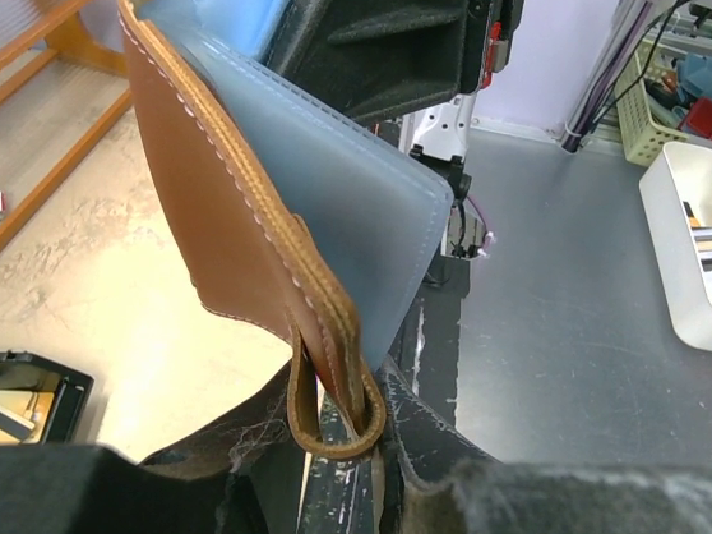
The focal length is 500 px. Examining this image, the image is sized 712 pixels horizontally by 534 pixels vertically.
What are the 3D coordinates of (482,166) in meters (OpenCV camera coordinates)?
(0.207, -0.163, 0.809)

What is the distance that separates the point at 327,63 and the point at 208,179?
4.7 cm

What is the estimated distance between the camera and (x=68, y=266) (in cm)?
62.1

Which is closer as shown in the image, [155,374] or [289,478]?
[289,478]

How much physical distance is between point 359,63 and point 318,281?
7.7 centimetres

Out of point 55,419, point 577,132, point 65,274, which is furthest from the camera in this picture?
point 577,132

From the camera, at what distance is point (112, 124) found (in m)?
0.781

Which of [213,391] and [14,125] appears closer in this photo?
[213,391]

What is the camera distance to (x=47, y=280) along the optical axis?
0.605 meters

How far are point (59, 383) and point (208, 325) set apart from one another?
16.2 cm

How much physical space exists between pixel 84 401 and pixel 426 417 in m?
0.502

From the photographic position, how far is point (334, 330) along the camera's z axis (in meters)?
0.085

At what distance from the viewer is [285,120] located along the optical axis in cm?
9.0

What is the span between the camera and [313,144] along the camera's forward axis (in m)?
0.089

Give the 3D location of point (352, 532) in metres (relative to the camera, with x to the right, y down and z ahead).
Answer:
(-0.003, 0.258, 0.473)

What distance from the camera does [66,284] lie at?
1.986ft

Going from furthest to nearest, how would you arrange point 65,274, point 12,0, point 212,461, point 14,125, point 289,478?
point 14,125 > point 12,0 > point 65,274 > point 289,478 > point 212,461

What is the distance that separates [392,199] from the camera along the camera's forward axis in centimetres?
8.8

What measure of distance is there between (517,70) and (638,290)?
39.9 cm

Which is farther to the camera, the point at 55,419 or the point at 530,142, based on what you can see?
the point at 530,142

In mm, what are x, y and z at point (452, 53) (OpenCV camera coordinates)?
(30, -65, 153)

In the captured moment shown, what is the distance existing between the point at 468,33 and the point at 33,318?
0.598 metres

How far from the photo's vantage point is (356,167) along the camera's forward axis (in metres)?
0.087
